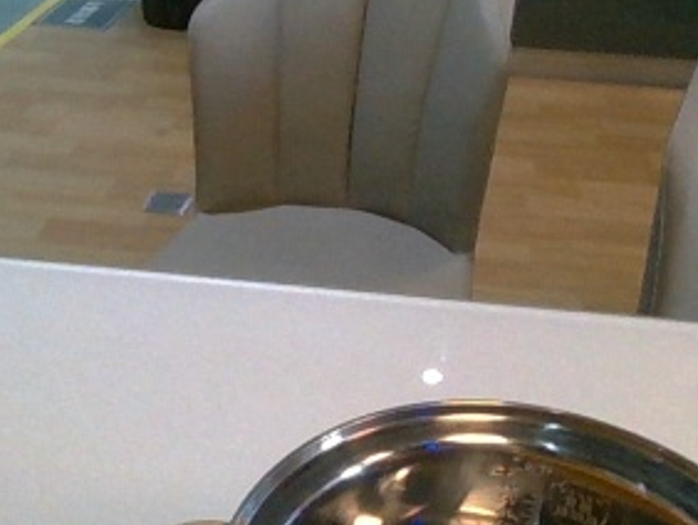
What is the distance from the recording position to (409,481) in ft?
1.472

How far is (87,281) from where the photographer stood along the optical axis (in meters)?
0.831

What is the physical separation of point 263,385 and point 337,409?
0.059m

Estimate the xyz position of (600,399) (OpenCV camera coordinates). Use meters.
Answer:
(0.183, 0.101, 0.729)

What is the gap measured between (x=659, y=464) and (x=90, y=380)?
0.424m

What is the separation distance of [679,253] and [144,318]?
663mm

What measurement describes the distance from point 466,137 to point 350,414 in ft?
2.677

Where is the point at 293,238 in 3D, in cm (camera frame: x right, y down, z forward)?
(-8.8, -3.6, 153.9)

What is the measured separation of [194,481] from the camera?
2.050 feet

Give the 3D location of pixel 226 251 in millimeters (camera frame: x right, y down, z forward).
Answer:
(-187, -16, 1499)

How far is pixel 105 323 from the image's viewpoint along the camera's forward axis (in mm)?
778

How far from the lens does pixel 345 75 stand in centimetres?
151.0

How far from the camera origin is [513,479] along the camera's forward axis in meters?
0.457

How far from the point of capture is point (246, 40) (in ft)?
4.793

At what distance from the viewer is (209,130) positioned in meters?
1.513

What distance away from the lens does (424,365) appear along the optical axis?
753mm
